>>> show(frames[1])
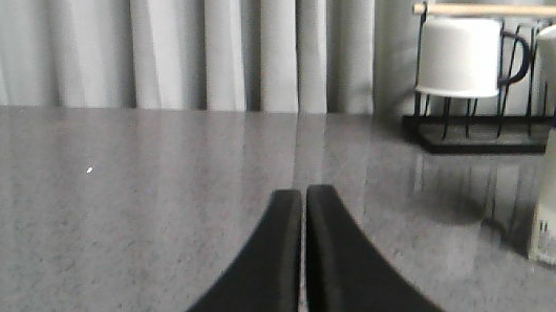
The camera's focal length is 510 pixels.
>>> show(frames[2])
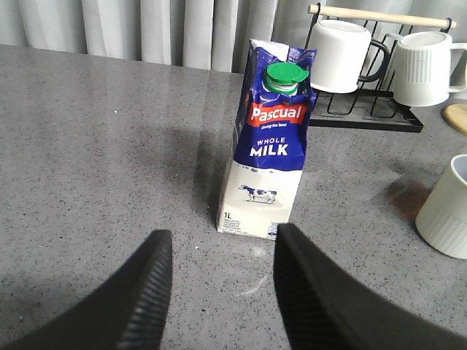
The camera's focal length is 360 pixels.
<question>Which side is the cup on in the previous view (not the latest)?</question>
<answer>right</answer>
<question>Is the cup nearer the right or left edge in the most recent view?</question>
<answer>right</answer>
